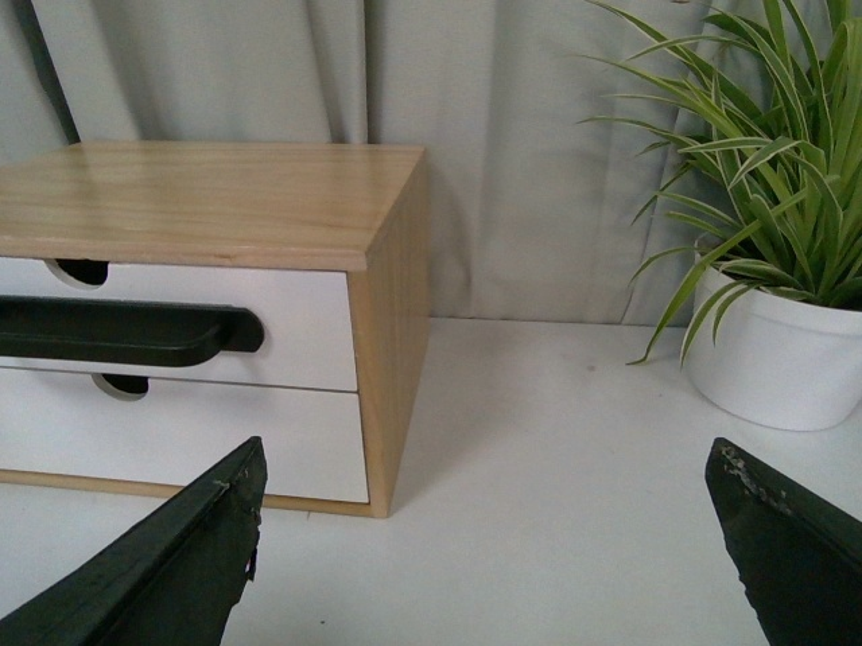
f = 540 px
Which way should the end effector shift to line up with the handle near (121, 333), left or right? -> Left.
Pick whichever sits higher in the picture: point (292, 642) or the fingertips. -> In the picture, the fingertips appear higher than point (292, 642).
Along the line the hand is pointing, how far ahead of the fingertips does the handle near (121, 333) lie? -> It's 17.8 centimeters.
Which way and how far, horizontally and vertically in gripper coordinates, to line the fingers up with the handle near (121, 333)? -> Move 18.0 centimeters to the left and 8.0 centimeters down.
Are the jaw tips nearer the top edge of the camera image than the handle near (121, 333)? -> No.
